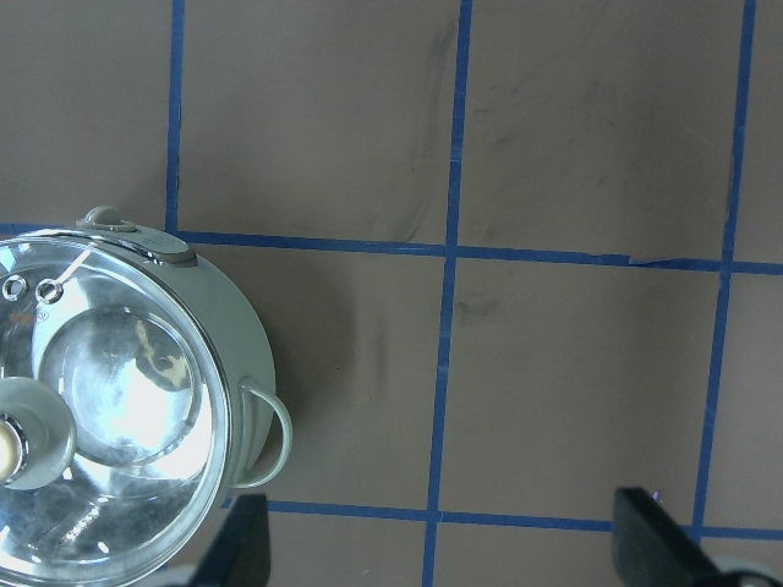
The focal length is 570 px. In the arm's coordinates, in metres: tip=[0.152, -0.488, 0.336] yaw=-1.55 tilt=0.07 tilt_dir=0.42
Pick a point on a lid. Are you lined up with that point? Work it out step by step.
Lid: at (129, 409)
Spot straight below the gripper: (419, 347)
Offset right in the picture ≈ -0.217 m
Offset up in the picture ≈ -0.032 m
Picture right, in the arm's axes = (cos(yaw), sin(yaw)) = (cos(-1.55), sin(-1.55)) = (0.021, -1.000)
Picture up, in the arm's axes = (-sin(yaw), cos(yaw)) = (1.000, 0.021)
Move = offset right * picture right + offset up * picture up = -0.217 * (0.021, -1.000) + (-0.032) * (1.000, 0.021) = (-0.037, 0.216) m
New position = tip + move = (0.152, -0.488) + (-0.037, 0.216) = (0.115, -0.272) m
Distance to move = sqrt((-0.037)^2 + 0.216^2) = 0.219 m
Lined up (within 0.02 m)? 0.219 >= 0.02, so no
